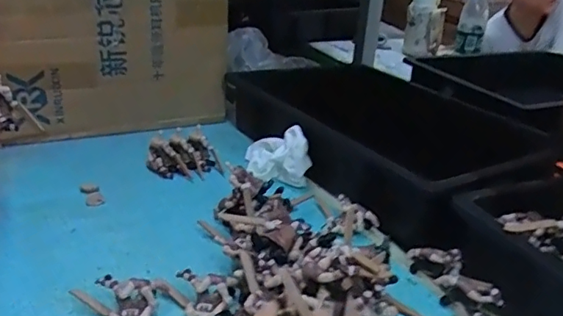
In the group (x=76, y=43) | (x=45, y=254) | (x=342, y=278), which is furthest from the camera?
(x=76, y=43)

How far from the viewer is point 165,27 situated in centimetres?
79.1

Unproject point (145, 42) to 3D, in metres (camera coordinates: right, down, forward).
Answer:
(-0.203, -0.171, 0.789)

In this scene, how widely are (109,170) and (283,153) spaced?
24.5 centimetres

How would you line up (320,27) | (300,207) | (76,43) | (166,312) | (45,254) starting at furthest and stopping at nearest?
(320,27)
(76,43)
(300,207)
(45,254)
(166,312)

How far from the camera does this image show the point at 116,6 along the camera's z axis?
0.754 meters

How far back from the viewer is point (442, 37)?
143.4cm

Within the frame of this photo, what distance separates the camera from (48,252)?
21.88 inches

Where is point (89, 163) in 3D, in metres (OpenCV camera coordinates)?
(-0.274, 0.008, 0.757)

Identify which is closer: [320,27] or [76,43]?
[76,43]

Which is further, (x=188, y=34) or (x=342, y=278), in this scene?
(x=188, y=34)

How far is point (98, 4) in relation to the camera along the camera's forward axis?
734 millimetres

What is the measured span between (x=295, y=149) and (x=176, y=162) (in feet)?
0.556

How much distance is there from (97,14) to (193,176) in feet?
0.865

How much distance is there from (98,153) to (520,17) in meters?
1.204

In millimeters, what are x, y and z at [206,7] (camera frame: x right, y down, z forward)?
(-114, -227, 801)

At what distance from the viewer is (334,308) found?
0.423 m

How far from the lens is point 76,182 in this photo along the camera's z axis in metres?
0.702

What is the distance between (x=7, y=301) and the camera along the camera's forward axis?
18.98 inches

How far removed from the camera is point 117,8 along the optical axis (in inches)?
29.73

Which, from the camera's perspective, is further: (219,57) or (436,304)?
(219,57)

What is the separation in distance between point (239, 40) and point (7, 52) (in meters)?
0.388

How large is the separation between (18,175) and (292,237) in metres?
0.422
